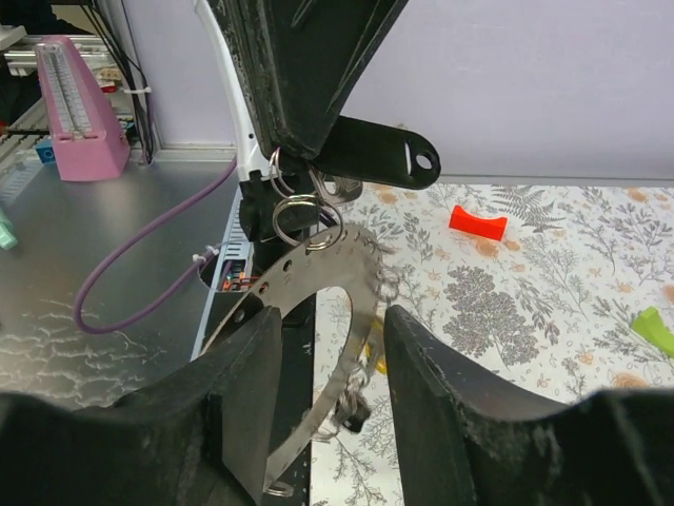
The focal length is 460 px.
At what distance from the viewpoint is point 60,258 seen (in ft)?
1.95

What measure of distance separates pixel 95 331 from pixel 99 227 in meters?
0.25

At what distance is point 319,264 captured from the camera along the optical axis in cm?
15.3

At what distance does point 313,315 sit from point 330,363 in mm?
69

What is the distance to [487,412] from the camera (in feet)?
0.21

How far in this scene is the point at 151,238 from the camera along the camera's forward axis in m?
0.63

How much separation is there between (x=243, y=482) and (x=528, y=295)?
0.54m

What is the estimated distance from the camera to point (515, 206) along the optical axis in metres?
0.70

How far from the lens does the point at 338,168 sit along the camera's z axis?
138 millimetres

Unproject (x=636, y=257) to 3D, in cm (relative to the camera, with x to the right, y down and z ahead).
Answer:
(41.2, 0.7, 62.2)

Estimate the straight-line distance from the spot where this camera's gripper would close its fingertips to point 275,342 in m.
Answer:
0.03

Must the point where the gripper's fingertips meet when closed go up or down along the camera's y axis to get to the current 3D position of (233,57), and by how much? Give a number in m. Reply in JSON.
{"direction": "up", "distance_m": 0.079}

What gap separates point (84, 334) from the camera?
0.51 meters

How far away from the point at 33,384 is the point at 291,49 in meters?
0.48

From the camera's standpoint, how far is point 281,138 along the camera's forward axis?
0.13 m

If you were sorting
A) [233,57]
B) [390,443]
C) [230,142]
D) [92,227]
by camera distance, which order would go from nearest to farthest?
1. [233,57]
2. [390,443]
3. [92,227]
4. [230,142]

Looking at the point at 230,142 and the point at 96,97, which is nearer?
the point at 96,97

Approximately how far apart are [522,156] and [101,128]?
2.340 feet

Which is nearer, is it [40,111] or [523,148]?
[523,148]

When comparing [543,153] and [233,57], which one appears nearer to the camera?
[233,57]

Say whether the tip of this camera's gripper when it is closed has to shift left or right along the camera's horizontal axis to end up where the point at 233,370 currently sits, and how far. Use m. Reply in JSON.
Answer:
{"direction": "left", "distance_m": 0.019}

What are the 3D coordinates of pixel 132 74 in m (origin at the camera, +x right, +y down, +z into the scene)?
(-0.319, -0.278, 0.707)

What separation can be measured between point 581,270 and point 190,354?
1.651ft

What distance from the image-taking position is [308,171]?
0.14 meters

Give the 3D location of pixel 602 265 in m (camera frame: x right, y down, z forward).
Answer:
(0.357, 0.016, 0.609)

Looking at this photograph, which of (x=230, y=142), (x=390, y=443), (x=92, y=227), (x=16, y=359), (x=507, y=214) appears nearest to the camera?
(x=390, y=443)

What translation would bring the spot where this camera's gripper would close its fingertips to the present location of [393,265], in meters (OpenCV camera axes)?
(0.076, -0.004, 0.451)
